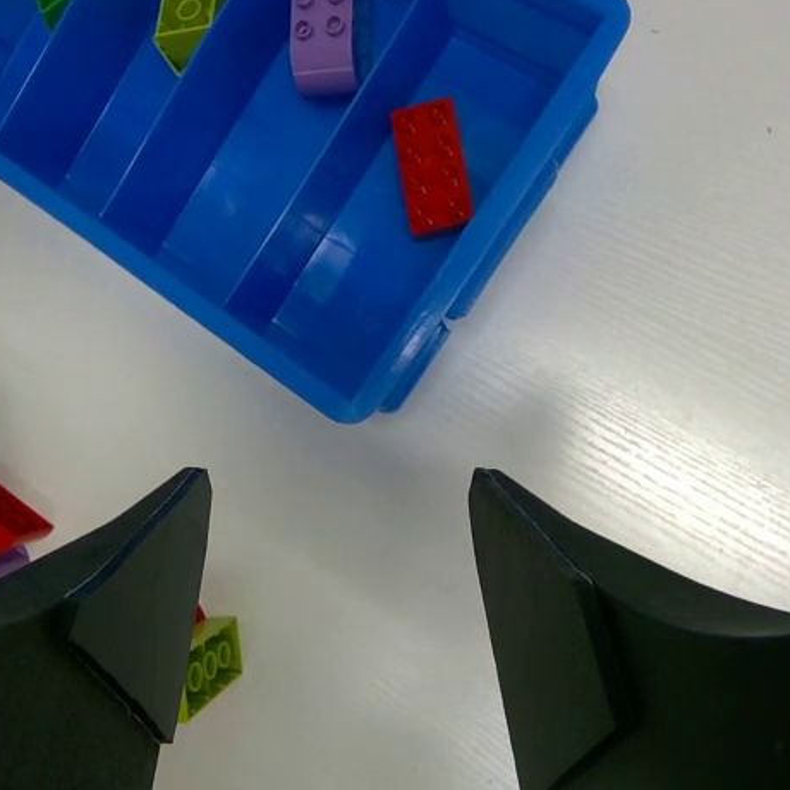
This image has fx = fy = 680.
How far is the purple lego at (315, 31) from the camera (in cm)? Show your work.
True size: about 2.9 cm
Opposite edges: (291, 33), (351, 30)
Apparent size = sqrt((351 - 291)^2 + (33 - 30)^2) = 60 px
Distance = focal length * true size / apparent size = 680 * 2.9 / 60 = 32.9 cm
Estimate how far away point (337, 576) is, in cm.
35.9
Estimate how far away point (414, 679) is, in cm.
34.6
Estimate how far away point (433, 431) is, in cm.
34.9
